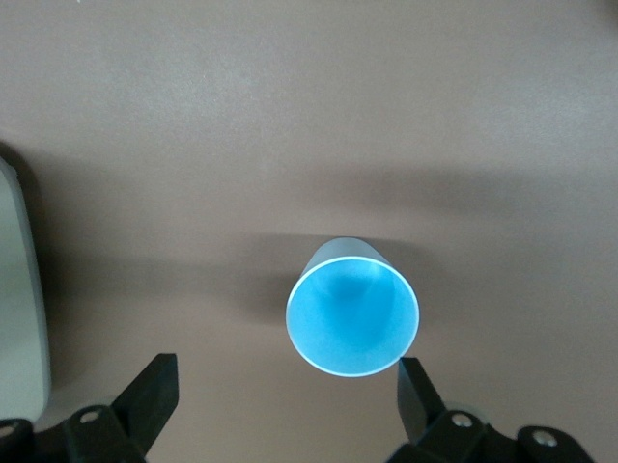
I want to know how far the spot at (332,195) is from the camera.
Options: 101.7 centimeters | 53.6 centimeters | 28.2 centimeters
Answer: 28.2 centimeters
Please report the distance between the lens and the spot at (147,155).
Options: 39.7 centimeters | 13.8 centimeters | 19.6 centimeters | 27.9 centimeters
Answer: 27.9 centimeters
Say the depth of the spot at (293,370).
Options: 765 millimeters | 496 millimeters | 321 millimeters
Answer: 321 millimeters
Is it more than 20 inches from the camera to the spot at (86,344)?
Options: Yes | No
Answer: No
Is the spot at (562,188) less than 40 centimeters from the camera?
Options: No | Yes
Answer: Yes
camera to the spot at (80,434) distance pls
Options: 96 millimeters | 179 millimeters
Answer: 96 millimeters
